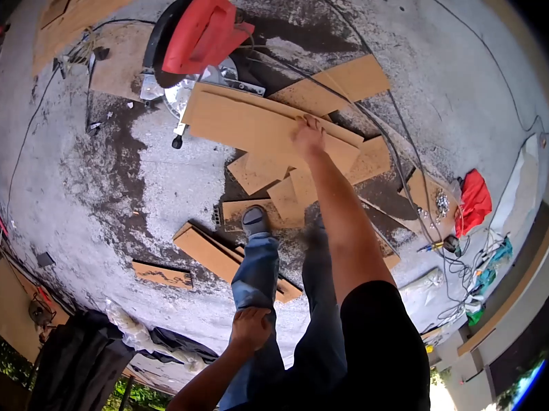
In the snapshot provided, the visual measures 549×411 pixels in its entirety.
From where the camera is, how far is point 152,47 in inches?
10.14

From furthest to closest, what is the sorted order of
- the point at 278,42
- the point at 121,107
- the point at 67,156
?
the point at 67,156
the point at 121,107
the point at 278,42

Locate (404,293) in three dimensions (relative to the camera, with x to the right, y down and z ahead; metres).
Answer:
(0.973, 0.635, 1.249)

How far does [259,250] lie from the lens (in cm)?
85.1

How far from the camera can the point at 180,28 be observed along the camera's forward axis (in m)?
0.217

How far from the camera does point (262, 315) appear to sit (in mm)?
537

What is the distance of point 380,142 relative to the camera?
72.9 cm

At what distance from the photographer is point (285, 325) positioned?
1.427 m

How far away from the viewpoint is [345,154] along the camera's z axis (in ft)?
2.274

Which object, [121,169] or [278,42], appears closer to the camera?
[278,42]

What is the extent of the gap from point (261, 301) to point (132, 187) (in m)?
0.816

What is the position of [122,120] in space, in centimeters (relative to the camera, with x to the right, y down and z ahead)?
(-67.1, -39.0, 71.4)

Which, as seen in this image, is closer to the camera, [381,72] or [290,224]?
[381,72]

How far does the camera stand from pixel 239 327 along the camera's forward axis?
512mm

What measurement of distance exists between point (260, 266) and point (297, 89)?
667 mm

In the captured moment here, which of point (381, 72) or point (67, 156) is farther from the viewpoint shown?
point (67, 156)

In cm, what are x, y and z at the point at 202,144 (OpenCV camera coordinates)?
(-28.0, -24.3, 78.0)

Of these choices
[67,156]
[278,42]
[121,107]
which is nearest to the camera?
[278,42]

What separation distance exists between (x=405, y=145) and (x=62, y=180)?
1965 millimetres

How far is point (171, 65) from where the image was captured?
24.7 cm

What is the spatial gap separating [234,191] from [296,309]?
0.950 meters

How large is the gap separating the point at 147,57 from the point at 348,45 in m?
0.703

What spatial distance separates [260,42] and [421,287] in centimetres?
176.2
